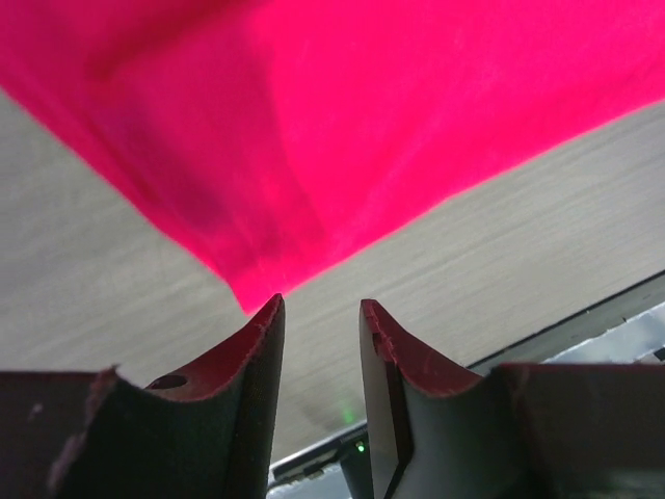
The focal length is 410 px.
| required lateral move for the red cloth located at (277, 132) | left |
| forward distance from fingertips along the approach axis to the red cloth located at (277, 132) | 0.034 metres |
